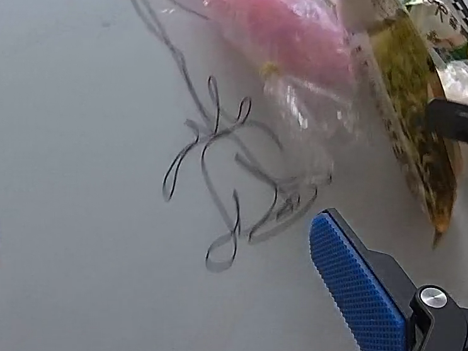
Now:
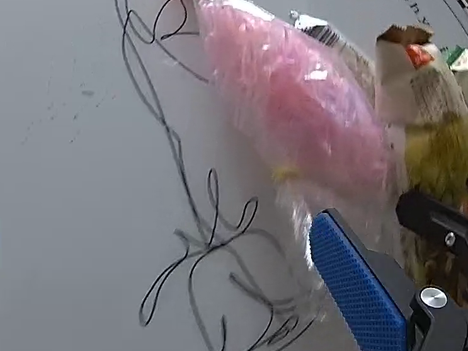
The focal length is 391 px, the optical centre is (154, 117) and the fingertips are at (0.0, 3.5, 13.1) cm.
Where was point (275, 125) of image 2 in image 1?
[256, 31]
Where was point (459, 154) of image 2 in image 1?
[416, 39]
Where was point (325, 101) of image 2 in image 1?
[292, 4]
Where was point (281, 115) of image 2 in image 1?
[260, 22]
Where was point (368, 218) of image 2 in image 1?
[344, 101]
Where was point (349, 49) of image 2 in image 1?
out of view
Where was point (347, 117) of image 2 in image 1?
[310, 15]
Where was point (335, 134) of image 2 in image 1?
[304, 29]
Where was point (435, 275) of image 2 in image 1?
[426, 147]
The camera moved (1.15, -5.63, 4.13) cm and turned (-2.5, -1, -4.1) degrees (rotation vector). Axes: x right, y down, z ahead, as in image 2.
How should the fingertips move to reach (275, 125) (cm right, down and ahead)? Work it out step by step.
Same point in image 1: (256, 31)
Lens distortion: small
Corrected for the turn = (256, 31) rotated by (2.5, 1, 4.1) degrees = (271, 20)
Disparity in y = 20 − 125 = -105 px
Pixels from centre = 20 − 117 = -97 px
Depth = (focal length × move down − pixels from centre × move ahead) ÷ disparity = (391 × (-5.63) − (-97) × 4.13) ÷ (-105) = (-2201.33 − (-400.61)) ÷ (-105) = -1800.72 ÷ (-105) = 17.1 cm
Right of the camera ≈ 5.5 cm
Down from the camera ≈ 0.4 cm
Offset = (right, down, depth) − fingertips = (5.5, 0.4, 17.1) − (0.0, 3.5, 13.1) = (5.5, -3.1, 4.0) cm
Between the fingers? no
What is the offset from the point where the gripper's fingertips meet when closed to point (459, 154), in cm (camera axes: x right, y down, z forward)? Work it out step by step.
Same point in image 1: (416, 39)
Lens distortion: too large to triangulate
Depth ≈ 13.5 cm
Right of the camera ≈ 13.7 cm
Down from the camera ≈ 1.7 cm
Offset = (right, down, depth) − fingertips = (13.7, 1.7, 13.5) − (0.0, 3.5, 13.1) = (13.7, -1.8, 0.4) cm
Between the fingers? no
